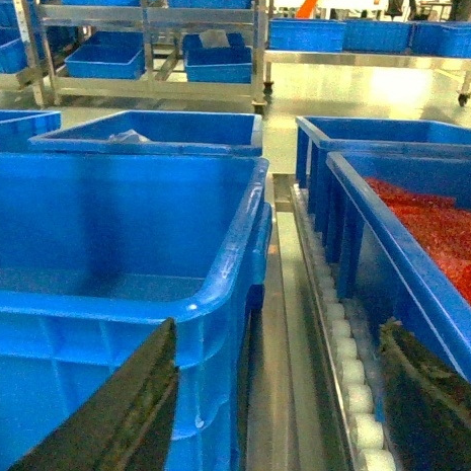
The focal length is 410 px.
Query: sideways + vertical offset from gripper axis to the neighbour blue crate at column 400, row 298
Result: 10.4 cm right, 11.1 cm down
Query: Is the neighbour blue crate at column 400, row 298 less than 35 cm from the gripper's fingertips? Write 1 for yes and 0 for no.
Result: 1
